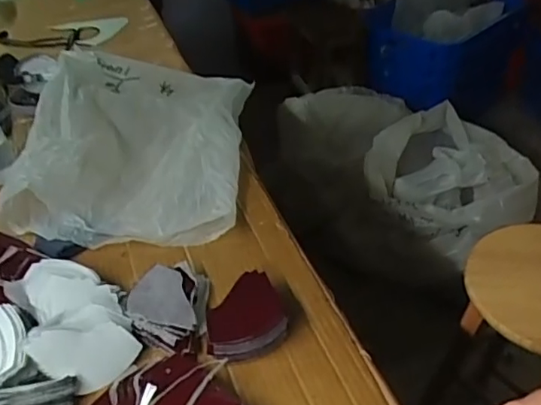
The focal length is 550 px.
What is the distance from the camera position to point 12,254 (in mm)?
741

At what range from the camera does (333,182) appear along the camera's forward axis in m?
1.659

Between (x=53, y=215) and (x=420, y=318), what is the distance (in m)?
0.995

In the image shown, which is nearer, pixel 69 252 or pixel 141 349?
pixel 141 349

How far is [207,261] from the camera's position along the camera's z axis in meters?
0.716

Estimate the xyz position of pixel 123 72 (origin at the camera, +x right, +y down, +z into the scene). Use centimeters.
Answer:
(-27.6, -24.4, 104.5)

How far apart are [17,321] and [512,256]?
749mm

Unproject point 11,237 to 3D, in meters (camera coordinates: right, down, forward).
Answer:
(-0.357, 0.049, 0.778)

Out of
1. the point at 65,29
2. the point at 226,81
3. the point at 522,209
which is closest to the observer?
the point at 226,81

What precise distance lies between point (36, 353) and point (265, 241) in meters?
0.298

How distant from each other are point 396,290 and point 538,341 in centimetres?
67.5

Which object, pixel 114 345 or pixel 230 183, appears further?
pixel 230 183

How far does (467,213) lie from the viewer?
1.549 metres

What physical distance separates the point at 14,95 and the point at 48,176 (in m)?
0.409

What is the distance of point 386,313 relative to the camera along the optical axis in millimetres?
1438

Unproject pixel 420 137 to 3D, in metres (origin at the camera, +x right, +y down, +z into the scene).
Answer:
(0.506, -0.220, 1.836)

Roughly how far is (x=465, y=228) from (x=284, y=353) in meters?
1.094

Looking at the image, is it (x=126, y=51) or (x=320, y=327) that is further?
(x=126, y=51)

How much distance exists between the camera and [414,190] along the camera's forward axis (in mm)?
1628

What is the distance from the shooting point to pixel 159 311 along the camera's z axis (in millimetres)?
617

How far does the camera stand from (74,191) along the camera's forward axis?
76.2cm

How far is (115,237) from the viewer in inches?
29.42

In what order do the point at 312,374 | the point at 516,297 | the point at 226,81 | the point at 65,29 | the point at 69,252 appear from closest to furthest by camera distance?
the point at 312,374, the point at 69,252, the point at 516,297, the point at 226,81, the point at 65,29
